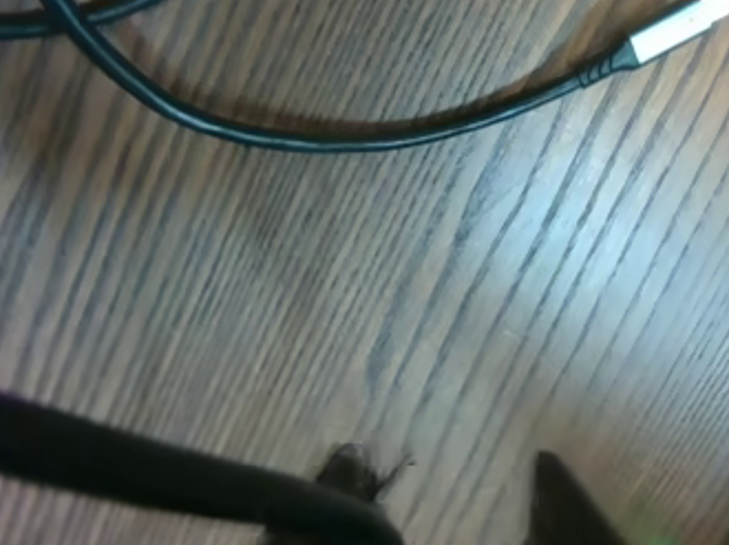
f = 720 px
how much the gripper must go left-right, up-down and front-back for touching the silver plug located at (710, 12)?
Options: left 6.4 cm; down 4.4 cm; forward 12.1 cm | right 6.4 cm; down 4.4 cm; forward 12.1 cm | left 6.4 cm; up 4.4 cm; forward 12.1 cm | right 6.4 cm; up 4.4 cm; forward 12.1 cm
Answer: right 6.4 cm; up 4.4 cm; forward 12.1 cm
